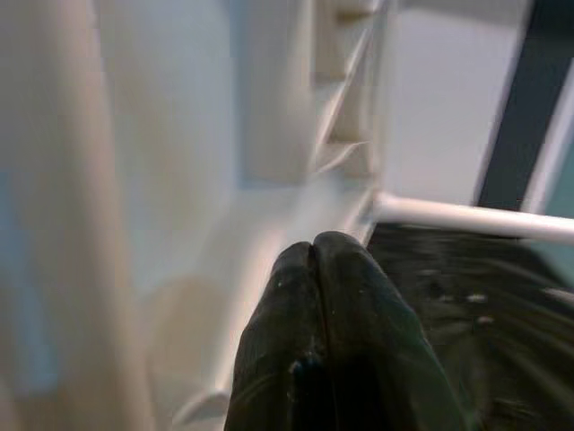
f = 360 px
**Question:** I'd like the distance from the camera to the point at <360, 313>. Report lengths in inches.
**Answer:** Approximately 2.5 in.

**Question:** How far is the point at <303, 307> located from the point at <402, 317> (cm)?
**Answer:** Straight line: 1.8 cm.

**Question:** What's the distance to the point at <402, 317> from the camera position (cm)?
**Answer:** It's roughly 6.4 cm from the lens.

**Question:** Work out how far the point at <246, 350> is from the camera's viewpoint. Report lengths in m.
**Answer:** The depth is 0.062 m.

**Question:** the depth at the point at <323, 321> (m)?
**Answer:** It's about 0.063 m away.

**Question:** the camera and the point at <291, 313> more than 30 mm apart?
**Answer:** yes

